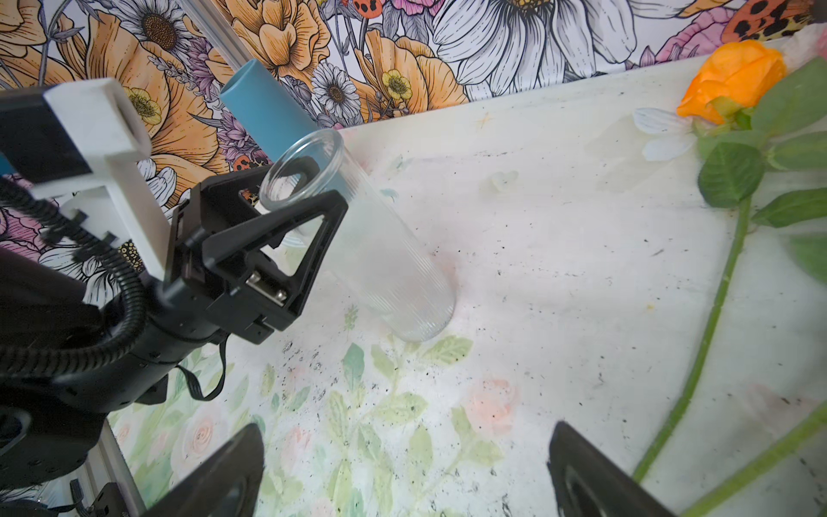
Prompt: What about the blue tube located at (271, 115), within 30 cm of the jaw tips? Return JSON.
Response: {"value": false}

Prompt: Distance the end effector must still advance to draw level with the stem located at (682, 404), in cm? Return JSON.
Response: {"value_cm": 7.8}

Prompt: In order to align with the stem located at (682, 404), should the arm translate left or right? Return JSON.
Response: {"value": "right"}

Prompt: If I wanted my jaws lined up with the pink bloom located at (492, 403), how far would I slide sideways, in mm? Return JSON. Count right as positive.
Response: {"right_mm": 75}

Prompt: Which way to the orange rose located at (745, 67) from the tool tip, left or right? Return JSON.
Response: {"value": "right"}

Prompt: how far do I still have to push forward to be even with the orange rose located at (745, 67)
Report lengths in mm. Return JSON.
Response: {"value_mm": 237}

